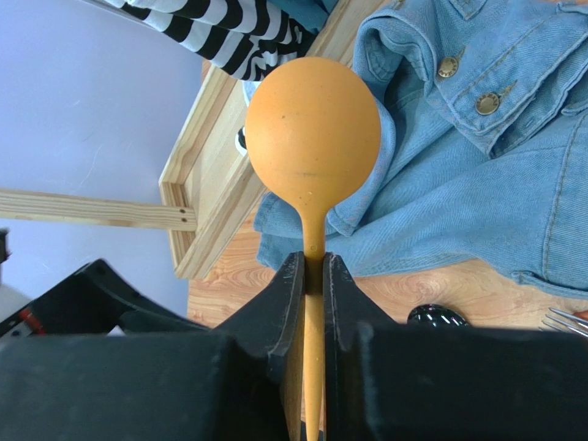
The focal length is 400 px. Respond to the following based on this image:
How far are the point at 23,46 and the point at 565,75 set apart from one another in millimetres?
808

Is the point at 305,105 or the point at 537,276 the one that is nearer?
the point at 305,105

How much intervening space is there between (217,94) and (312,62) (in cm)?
62.4

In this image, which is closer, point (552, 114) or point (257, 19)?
point (552, 114)

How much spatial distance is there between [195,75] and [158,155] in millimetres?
197

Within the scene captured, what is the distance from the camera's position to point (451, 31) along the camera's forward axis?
12.35 inches

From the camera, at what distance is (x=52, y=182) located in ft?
2.377

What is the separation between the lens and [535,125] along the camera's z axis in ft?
0.893

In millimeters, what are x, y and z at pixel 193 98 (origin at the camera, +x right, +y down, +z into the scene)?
(-216, -265, 864)

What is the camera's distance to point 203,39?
0.366 meters

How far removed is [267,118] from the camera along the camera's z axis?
4.57 inches

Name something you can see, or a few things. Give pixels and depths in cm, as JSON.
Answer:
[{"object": "yellow spoon", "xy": [312, 129], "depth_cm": 11.4}]

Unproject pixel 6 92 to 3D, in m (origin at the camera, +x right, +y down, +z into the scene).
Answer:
(-0.483, -0.215, 0.681)

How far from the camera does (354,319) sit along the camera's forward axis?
8.5 cm

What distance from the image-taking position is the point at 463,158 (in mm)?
320

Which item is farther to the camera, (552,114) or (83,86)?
(83,86)

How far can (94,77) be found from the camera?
758mm

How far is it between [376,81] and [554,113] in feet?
0.465
